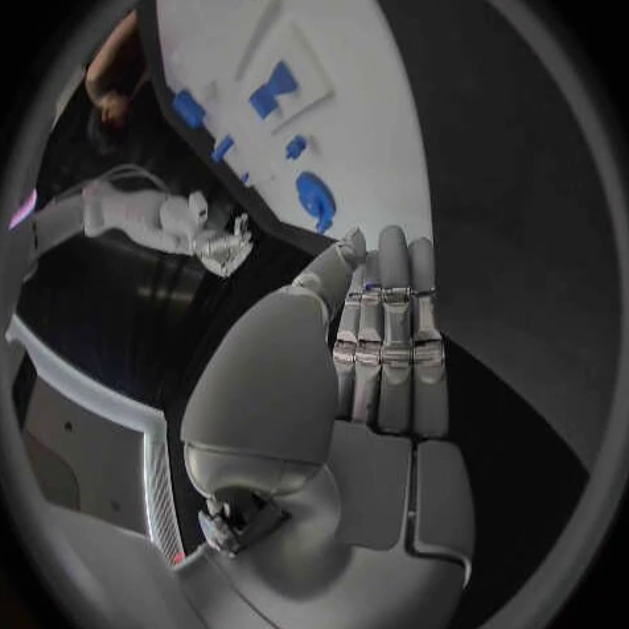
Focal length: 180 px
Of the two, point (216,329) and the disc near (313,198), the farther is point (216,329).
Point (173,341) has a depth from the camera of 1.25 m.
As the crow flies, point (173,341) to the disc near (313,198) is 1.61 m.
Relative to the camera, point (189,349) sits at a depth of 1.37 m.
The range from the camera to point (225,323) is 1.27 m.
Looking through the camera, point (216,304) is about 1.38 m away.
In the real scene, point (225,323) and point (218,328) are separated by 0.09 m, point to point.
